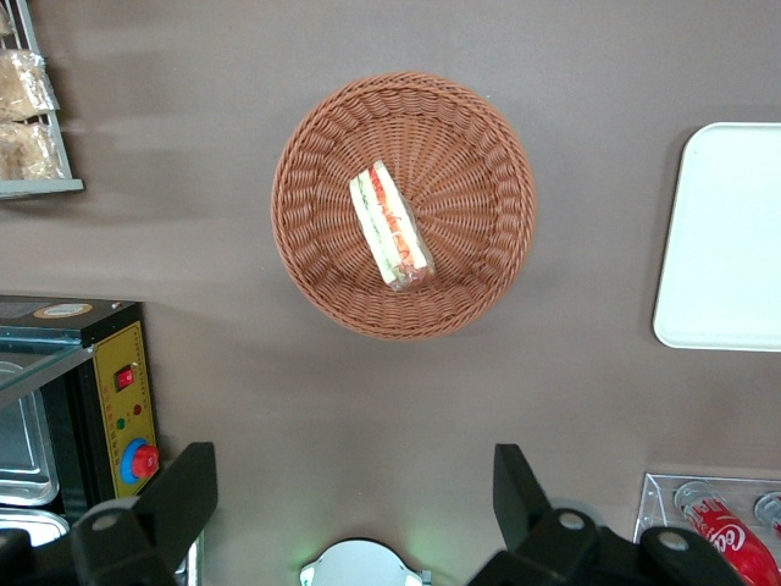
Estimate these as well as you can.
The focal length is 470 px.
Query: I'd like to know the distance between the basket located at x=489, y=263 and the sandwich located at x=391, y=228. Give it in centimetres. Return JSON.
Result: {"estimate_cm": 14.1}
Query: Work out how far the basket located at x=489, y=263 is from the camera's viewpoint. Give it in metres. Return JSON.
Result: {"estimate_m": 0.559}
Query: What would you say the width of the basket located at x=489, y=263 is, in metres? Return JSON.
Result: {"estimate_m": 0.292}
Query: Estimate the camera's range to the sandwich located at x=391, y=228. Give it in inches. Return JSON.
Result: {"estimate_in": 19.1}
